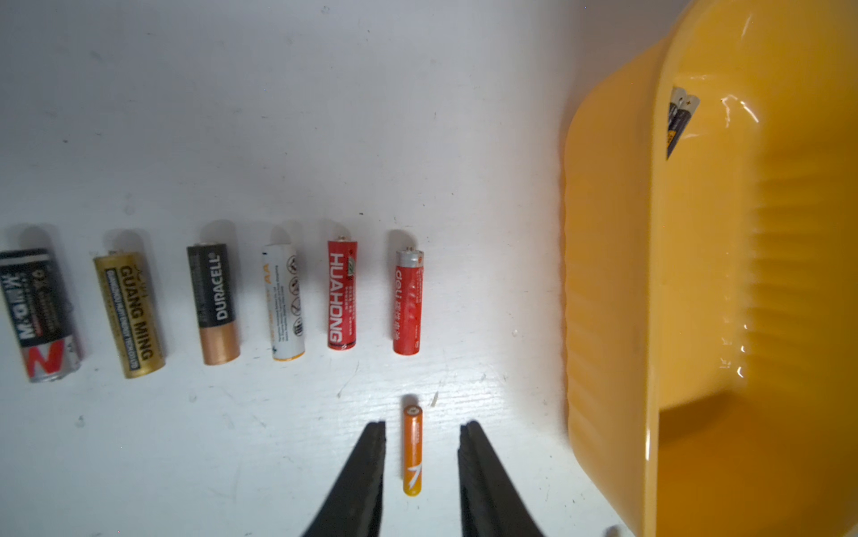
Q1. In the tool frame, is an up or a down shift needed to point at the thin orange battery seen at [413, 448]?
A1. In the gripper frame, the vertical direction toward the thin orange battery seen at [413, 448] is down.

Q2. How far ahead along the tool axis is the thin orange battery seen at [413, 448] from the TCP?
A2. The fingertips would draw level with the thin orange battery seen at [413, 448] after a forward move of 1.4 in.

